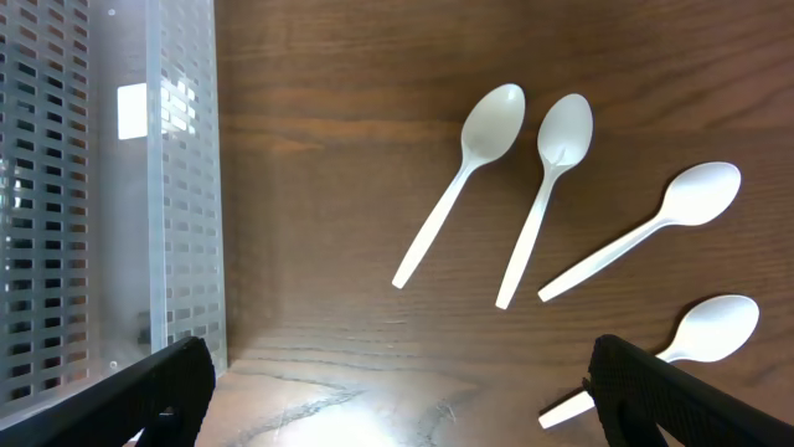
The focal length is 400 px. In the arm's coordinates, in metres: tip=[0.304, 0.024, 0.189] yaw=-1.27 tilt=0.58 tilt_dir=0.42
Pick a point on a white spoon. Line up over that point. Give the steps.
White spoon: at (491, 126)
Going straight down, the gripper lands at: (415, 310)
Gap right in the picture: about 0.056 m
Gap up in the picture: about 0.132 m
Picture right, in the arm's axes = (cos(yaw), sin(yaw)) = (cos(-1.27), sin(-1.27)) = (0.296, -0.955)
Picture up, in the arm's axes = (-sin(yaw), cos(yaw)) = (0.955, 0.296)
Move = gap right * picture right + gap up * picture up = 0.056 * (0.296, -0.955) + 0.132 * (0.955, 0.296) = (0.143, -0.014) m
Target = tip + move = (0.304, 0.024) + (0.143, -0.014) = (0.447, 0.010) m
Distance to move = sqrt(0.143^2 + (-0.014)^2) = 0.144 m
Lined up before moving (within 0.02 m)? 0.144 >= 0.02, so no
